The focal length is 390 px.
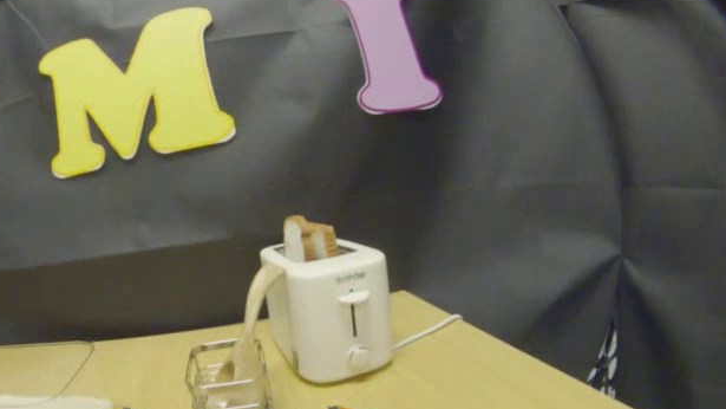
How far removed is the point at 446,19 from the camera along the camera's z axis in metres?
0.658

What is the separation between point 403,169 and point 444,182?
0.269 feet

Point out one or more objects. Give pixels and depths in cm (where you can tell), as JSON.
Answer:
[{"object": "wooden spoon", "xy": [254, 313]}, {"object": "white toaster", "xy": [328, 313], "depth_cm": 42.0}]

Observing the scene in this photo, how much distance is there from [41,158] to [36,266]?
236mm

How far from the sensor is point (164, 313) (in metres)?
0.589

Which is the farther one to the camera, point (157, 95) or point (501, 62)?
point (501, 62)

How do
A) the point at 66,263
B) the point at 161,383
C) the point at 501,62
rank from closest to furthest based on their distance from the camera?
the point at 161,383
the point at 66,263
the point at 501,62

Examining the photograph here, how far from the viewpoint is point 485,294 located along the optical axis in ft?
2.370

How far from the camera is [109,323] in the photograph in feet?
1.833

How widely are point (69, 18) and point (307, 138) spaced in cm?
57.1

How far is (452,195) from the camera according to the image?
0.699 meters

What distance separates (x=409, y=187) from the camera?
0.682 meters

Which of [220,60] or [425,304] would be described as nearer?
[220,60]

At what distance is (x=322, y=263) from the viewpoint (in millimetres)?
442

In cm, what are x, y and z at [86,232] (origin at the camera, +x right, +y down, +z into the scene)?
(-46.6, 3.8, 54.3)

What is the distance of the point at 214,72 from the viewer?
0.597 meters

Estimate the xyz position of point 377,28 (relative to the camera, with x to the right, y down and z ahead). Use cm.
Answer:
(5.3, -34.6, 62.6)

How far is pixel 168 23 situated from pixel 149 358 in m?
0.672
